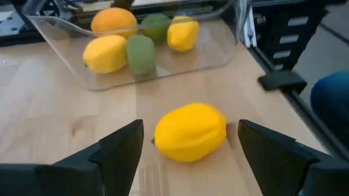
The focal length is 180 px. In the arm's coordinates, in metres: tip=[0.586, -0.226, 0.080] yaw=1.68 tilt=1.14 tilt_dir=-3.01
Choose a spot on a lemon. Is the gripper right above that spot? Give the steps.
Lemon: at (190, 132)
Where the gripper would land: (190, 179)
Offset right in the image: about 0.002 m
Offset up in the image: about 0.024 m
Image right, in the arm's axes = (cos(yaw), sin(yaw)) = (cos(1.68), sin(1.68)) = (-0.109, 0.994)
Image up, in the arm's axes = (-sin(yaw), cos(yaw)) = (-0.994, -0.109)
Move = offset right * image right + offset up * image up = 0.002 * (-0.109, 0.994) + 0.024 * (-0.994, -0.109) = (-0.024, -0.001) m
New position = tip + move = (0.586, -0.226) + (-0.024, -0.001) = (0.562, -0.227) m
Length of the move = sqrt((-0.024)^2 + (-0.001)^2) = 0.024 m
Lined up (within 0.02 m)? 0.024 >= 0.02, so no
